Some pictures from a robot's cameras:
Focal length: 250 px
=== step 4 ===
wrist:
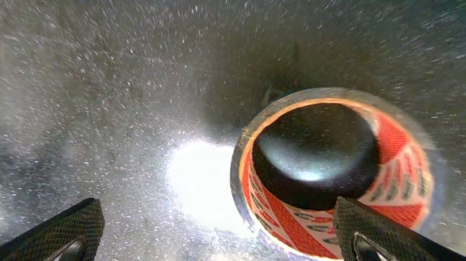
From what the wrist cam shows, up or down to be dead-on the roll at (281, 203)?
down
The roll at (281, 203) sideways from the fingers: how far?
right by 39mm
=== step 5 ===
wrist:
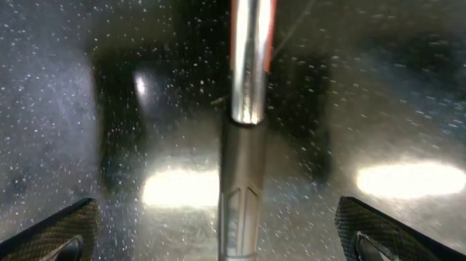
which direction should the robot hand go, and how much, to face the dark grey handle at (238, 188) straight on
right by 8mm and up by 3mm
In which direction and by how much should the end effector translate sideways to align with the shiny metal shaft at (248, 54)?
right by 9mm
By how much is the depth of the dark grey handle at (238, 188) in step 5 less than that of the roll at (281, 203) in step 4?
60mm
